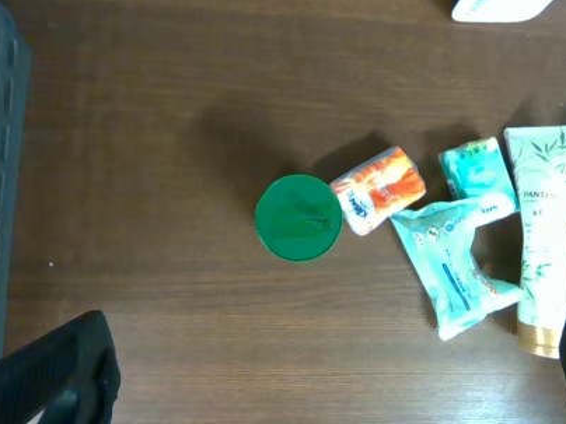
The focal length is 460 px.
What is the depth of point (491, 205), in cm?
41.7
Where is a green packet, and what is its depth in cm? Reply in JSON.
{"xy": [437, 228], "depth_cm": 40.0}
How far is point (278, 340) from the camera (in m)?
0.42
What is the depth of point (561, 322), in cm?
40.4
